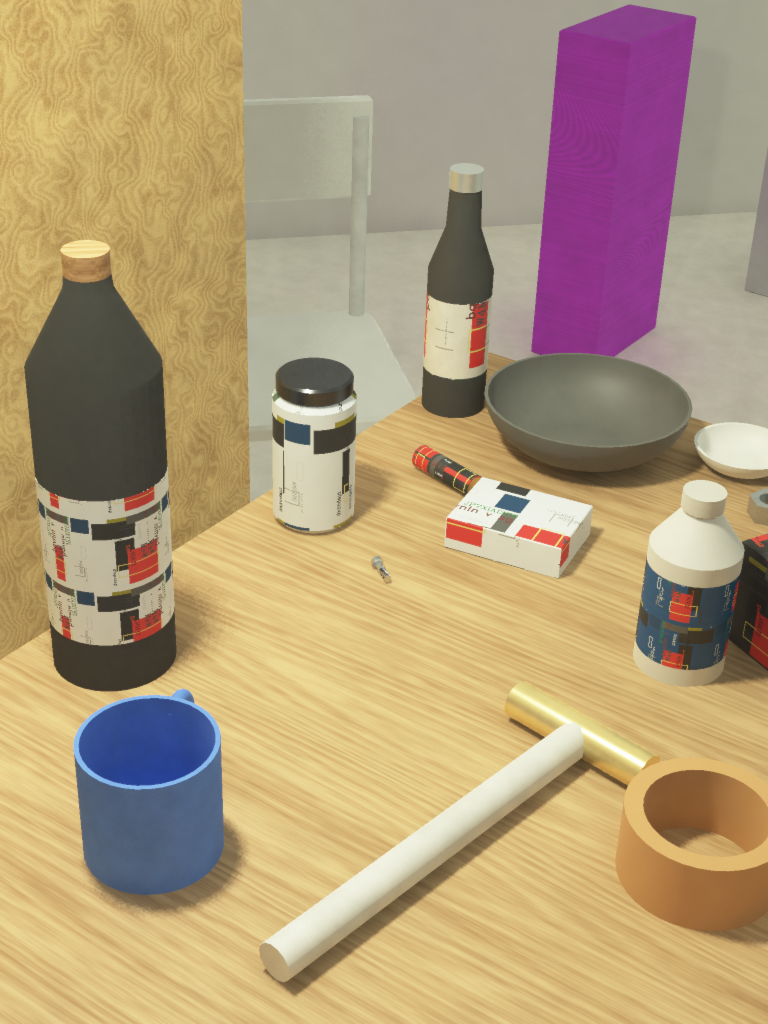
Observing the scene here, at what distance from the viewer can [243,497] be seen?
6.186 ft

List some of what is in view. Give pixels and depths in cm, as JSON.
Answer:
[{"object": "bowl", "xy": [587, 410], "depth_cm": 145.0}, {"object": "bottle", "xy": [458, 304], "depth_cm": 138.8}]

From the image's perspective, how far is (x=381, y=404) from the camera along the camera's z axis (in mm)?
2478

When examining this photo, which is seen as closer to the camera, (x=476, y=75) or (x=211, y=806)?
(x=211, y=806)

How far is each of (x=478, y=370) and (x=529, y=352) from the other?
7.669 feet

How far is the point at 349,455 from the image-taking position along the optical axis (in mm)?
1240

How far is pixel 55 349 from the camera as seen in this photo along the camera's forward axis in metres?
0.962

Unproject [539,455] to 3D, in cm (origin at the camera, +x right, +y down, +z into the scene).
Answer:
(13.4, -4.9, 133.2)

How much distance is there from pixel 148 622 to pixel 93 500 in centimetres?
10.9

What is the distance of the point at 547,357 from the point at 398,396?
1061 mm

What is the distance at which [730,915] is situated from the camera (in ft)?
2.951

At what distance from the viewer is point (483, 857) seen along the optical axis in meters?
0.951

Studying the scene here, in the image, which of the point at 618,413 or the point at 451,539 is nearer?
the point at 451,539

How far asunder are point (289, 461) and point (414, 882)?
418 millimetres

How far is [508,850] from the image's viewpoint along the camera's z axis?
0.957 metres

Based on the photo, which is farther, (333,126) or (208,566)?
(333,126)

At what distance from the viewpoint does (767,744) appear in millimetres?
1052

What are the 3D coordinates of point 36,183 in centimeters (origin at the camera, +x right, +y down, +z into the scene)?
(-32.4, -30.6, 143.7)
